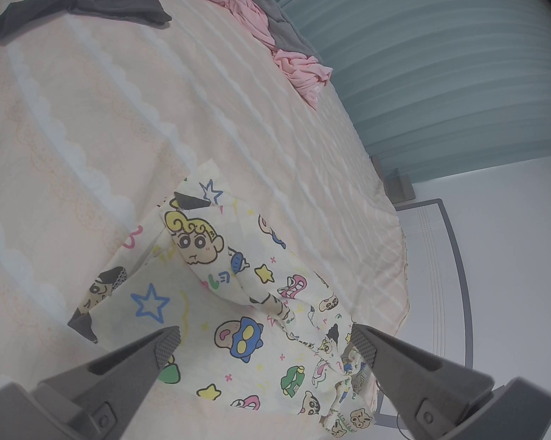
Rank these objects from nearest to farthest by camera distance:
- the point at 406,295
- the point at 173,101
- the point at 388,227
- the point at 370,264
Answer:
the point at 173,101
the point at 370,264
the point at 406,295
the point at 388,227

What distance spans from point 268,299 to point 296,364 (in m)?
0.139

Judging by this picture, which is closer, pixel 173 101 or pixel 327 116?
pixel 173 101

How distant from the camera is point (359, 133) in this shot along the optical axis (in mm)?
1347

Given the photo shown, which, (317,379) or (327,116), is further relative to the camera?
(327,116)

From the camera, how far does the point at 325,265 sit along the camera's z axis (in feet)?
1.036

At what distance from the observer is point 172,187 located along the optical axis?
0.460 feet

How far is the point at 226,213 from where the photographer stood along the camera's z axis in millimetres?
159

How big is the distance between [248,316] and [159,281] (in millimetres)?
86

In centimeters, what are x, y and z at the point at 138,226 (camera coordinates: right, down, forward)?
(-9.9, 0.3, 11.2)

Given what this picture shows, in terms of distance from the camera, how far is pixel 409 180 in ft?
4.668

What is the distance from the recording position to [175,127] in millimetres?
152

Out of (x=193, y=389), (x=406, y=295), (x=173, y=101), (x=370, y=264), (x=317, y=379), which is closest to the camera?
(x=193, y=389)

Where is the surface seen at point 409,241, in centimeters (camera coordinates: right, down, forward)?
(93.2, 12.8, 110.6)

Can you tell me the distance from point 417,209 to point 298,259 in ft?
4.851

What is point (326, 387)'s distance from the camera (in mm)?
232

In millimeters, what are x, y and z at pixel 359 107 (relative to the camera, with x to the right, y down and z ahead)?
(621, -844, 1189)

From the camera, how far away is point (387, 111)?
44.42 inches

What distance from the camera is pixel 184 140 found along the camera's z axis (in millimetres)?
158

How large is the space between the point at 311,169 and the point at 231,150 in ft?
0.646

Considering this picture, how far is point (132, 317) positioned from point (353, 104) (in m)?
1.589

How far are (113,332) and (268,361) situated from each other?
15.2 centimetres

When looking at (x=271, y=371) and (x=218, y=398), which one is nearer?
(x=218, y=398)
